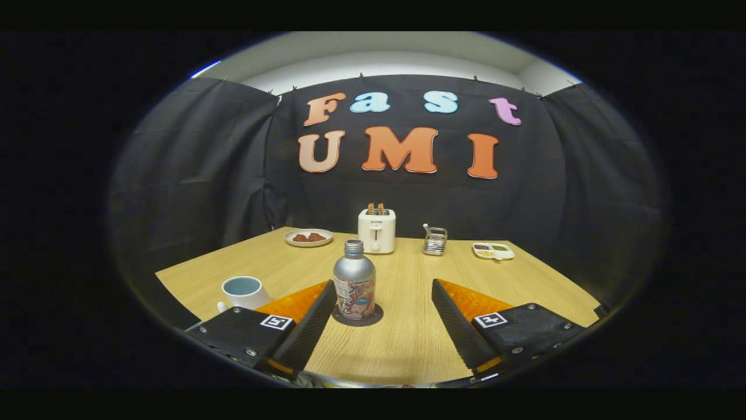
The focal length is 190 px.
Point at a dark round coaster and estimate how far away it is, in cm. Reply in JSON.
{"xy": [366, 321], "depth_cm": 30.3}
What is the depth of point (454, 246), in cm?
80.9
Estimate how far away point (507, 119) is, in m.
0.735
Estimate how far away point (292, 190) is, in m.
1.080
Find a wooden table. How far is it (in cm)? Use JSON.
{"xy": [408, 338], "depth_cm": 25.3}
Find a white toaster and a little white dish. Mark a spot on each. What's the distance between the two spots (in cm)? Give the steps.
White toaster: at (376, 230), depth ~ 69.0 cm
Little white dish: at (493, 251), depth ~ 66.9 cm
Gap in the image plane ~ 50.3 cm
Depth gap = 69.0 - 66.9 = 2.1 cm
Distance = sqrt(gap in the image plane**2 + depth gap**2) = sqrt(50.3**2 + 2.1**2) = 50.3 cm
